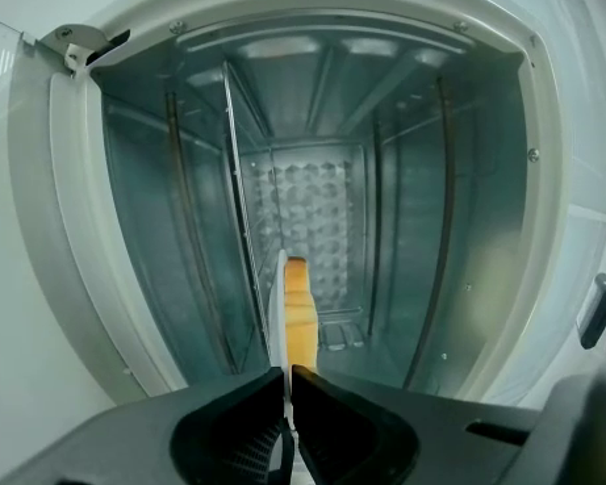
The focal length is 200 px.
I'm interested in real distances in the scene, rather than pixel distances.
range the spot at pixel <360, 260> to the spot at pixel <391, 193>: 12.7 cm
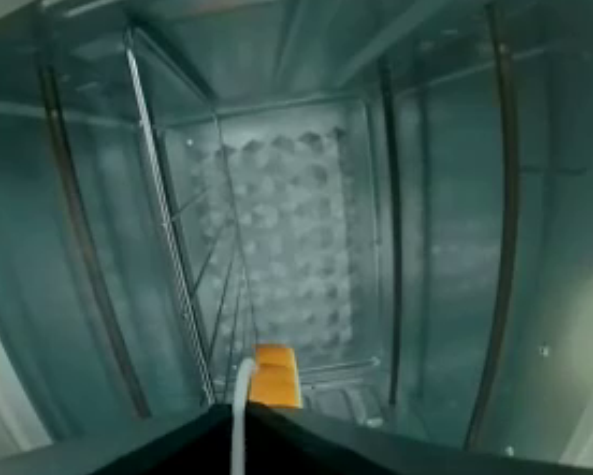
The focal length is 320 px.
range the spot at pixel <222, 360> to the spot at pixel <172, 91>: 29.0 cm
